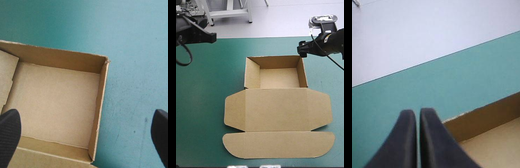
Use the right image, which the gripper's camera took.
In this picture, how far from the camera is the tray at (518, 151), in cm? Approximately 62.9cm.
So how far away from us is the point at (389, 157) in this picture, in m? 0.082m, roughly.
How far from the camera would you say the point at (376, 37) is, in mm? Looks like 1980mm.
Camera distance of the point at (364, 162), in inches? Its depth is about 24.3in.
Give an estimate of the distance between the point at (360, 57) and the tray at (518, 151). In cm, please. Close to 145.2cm.
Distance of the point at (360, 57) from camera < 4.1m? Yes.
